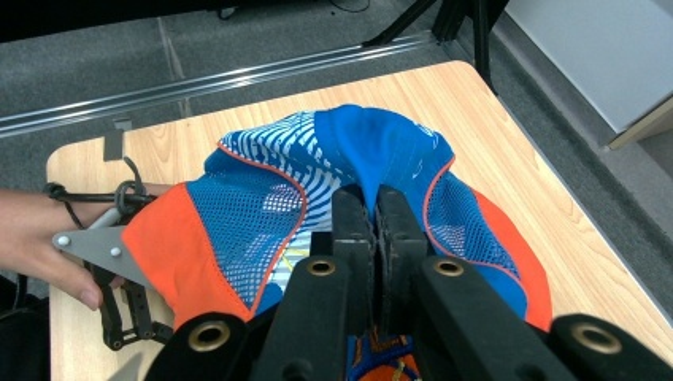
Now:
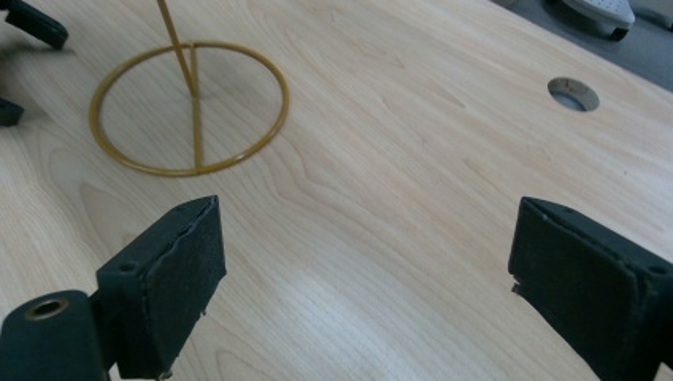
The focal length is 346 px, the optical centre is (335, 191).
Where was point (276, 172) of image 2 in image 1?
out of view
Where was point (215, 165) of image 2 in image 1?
out of view
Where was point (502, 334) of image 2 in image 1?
out of view
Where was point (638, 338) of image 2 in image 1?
on the gripper
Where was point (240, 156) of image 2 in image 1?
out of view
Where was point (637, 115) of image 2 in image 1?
out of view
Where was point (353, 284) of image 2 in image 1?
out of view
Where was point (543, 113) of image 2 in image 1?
out of view
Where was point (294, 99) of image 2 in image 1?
out of view
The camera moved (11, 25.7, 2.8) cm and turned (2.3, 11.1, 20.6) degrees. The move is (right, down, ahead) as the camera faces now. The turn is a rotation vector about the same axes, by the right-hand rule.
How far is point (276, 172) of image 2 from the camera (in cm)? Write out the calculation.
In image 1: out of view, so can't triangulate
Depth ≈ 25.6 cm
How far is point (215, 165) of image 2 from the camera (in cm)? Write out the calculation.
In image 1: out of view, so can't triangulate
Depth ≈ 25.0 cm
